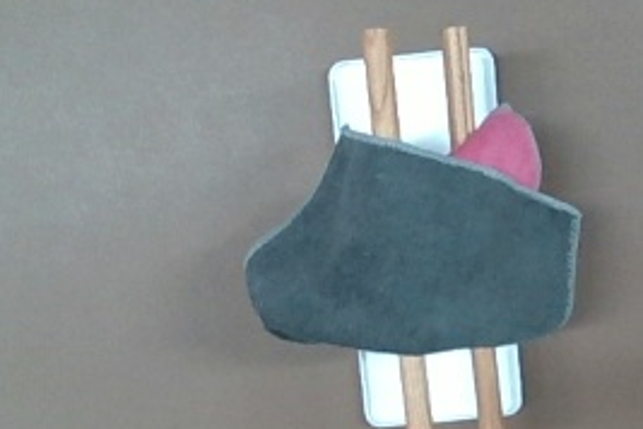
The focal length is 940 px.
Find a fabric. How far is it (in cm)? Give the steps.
Location: (415, 251)
Endpoints: (277, 230), (573, 266)
Apparent size = √((573 − 277)² + (266 − 230)²) = 298 px
Actual size ≈ 16.6 cm
Depth = focal length × actual size / apparent size = 940 × 16.6 / 298 = 52.4 cm
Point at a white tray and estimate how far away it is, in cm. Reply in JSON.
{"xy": [415, 71], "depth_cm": 59.0}
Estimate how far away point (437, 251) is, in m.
0.486
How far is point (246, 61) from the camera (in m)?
0.598
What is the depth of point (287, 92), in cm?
60.1
